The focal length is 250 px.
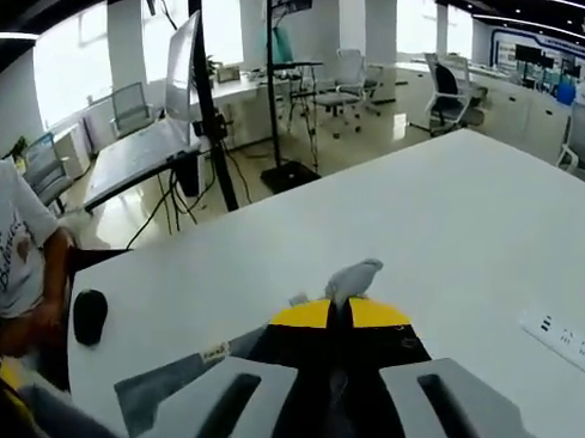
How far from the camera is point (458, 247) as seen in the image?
31.9cm

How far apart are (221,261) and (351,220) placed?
0.710 feet

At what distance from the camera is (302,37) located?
3493 millimetres

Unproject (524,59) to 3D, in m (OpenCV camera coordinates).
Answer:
(4.523, -3.079, 2.579)

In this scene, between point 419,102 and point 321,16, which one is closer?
point 419,102

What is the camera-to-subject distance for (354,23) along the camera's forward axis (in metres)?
3.029

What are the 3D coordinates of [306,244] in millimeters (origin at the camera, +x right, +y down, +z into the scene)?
(21, 39, 379)

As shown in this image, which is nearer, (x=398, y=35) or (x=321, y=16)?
(x=321, y=16)

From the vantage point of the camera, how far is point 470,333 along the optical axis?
215mm

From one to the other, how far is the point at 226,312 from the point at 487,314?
0.324m

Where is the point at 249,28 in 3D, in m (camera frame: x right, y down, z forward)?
(-0.870, -3.115, 3.295)

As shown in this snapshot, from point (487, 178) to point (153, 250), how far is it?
0.704m

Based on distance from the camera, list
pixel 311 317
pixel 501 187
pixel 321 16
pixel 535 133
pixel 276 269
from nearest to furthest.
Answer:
1. pixel 311 317
2. pixel 276 269
3. pixel 501 187
4. pixel 535 133
5. pixel 321 16

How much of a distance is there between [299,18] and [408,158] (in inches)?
166.89

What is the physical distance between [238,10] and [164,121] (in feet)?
13.086

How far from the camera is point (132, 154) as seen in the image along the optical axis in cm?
47.2

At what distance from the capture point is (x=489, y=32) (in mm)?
3652

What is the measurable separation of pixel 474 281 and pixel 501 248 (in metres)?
0.096

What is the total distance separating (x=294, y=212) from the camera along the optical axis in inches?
17.55

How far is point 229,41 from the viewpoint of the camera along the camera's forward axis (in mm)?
3308

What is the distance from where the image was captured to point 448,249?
32.0 centimetres

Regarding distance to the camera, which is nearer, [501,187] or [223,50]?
[501,187]

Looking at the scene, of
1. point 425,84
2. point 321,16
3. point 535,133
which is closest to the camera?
point 535,133
